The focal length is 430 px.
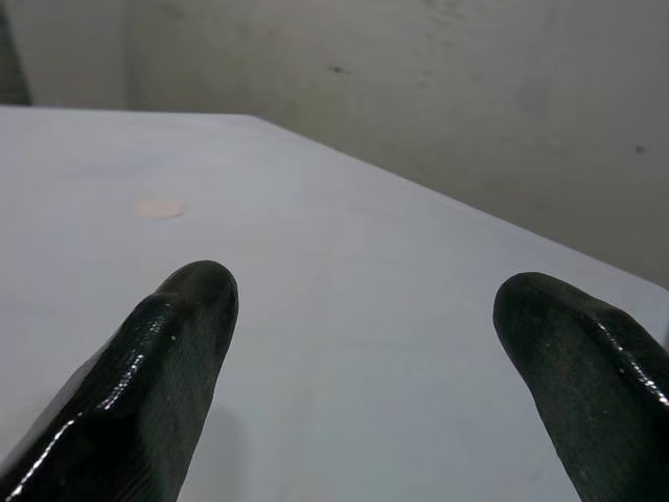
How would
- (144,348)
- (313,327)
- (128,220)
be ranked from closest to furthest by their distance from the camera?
(144,348)
(313,327)
(128,220)

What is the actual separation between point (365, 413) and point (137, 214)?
0.923 feet

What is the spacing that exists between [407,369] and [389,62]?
77.2 cm

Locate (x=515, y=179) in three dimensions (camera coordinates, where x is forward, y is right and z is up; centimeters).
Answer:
(83.4, 34.2, 14.0)

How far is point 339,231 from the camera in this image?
443 millimetres

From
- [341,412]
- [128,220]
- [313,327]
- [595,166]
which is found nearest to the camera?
[341,412]

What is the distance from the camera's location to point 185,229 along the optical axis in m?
0.381

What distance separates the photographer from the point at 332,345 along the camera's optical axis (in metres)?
0.276

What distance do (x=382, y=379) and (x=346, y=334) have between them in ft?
0.146

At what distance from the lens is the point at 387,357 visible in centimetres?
27.5

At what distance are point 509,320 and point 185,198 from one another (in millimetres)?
405

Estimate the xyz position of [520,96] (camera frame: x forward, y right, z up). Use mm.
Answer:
(814, 343, 295)

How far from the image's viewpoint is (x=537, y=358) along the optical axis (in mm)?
87

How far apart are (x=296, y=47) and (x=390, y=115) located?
12.41 inches

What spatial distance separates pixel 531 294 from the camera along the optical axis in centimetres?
9.1

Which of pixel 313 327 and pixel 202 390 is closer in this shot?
pixel 202 390

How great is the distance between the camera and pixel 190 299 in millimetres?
78

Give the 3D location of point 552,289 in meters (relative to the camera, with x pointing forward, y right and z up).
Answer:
(0.087, 0.043, -0.008)

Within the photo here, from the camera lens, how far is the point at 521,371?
95mm

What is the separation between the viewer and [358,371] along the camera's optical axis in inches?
10.14

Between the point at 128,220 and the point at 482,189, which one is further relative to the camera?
the point at 482,189

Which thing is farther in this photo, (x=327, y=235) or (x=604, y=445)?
(x=327, y=235)

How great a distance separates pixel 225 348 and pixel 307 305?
0.704 ft
